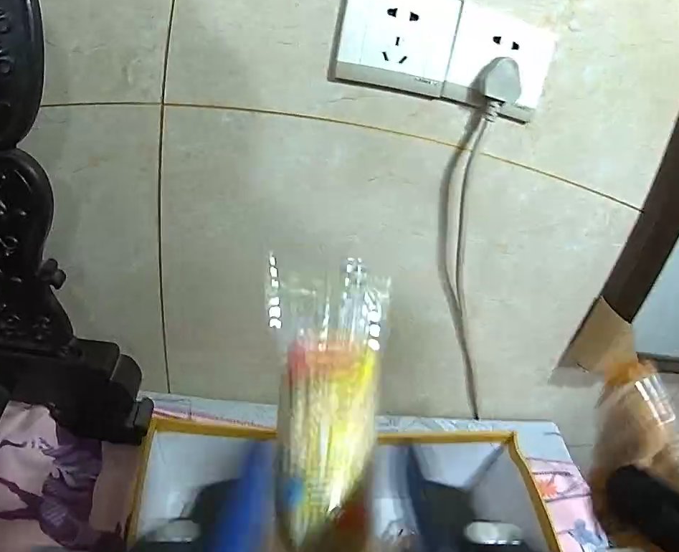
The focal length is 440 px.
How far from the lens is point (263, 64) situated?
0.311 metres

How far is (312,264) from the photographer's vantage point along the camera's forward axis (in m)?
0.411

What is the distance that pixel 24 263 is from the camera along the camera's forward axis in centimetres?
28.9

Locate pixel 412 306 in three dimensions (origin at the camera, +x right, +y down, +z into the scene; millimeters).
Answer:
(75, 30, 446)

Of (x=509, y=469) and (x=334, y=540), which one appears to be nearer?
(x=334, y=540)

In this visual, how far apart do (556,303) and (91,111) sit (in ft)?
1.653

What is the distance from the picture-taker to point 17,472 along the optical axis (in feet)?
1.076

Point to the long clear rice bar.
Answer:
(330,426)

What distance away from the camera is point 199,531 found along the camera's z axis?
75 mm

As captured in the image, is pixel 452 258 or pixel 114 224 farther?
pixel 452 258

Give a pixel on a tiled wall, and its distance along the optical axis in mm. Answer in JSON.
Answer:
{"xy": [258, 182], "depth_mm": 364}

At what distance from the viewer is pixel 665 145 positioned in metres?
0.357

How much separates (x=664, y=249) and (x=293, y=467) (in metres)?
0.456

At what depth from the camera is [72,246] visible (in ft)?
1.229

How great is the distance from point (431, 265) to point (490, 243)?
62mm

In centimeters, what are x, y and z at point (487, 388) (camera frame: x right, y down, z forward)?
(18.9, 13.9, 52.3)

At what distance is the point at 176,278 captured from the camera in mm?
406

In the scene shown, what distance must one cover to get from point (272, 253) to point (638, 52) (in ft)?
1.331

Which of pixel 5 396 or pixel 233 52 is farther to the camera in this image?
pixel 5 396

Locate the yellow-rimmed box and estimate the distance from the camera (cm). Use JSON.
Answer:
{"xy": [511, 450], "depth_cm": 35.9}
